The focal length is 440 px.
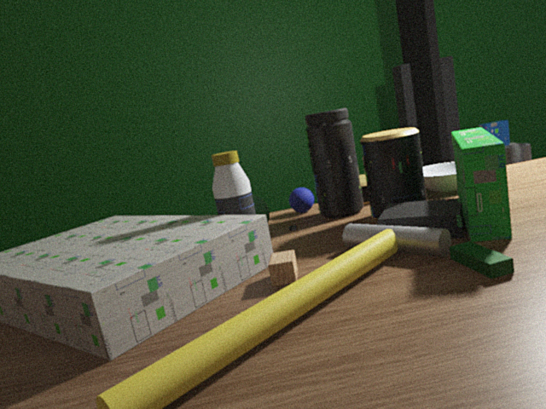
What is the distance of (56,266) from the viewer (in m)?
0.424

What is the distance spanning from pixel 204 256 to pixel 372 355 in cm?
18.9

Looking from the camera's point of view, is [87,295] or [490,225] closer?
[87,295]

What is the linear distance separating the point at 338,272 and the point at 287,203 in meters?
2.565

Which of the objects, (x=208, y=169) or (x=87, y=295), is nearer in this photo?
(x=87, y=295)

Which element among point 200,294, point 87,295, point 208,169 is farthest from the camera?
point 208,169

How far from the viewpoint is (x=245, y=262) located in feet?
1.464

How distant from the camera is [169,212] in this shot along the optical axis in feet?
9.352

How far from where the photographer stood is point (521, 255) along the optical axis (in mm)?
372

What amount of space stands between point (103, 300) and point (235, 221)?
169mm

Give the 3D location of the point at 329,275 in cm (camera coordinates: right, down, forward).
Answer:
(4.7, 5.8, 35.8)

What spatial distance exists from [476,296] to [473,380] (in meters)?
0.103

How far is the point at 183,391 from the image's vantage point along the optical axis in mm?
265

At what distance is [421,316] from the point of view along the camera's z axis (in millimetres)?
305

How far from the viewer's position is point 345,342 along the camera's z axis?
0.293 metres

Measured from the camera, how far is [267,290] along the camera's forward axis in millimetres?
411

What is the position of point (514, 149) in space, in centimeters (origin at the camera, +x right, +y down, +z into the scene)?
(81.1, -18.5, 143.6)

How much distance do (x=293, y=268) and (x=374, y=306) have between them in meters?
0.098

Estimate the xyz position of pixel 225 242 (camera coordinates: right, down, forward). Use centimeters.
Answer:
(-4.5, 3.7, 42.6)

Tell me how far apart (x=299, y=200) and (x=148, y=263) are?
0.342m

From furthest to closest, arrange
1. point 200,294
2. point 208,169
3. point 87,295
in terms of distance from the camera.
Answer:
point 208,169 > point 200,294 > point 87,295

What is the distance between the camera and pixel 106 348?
1.096 feet
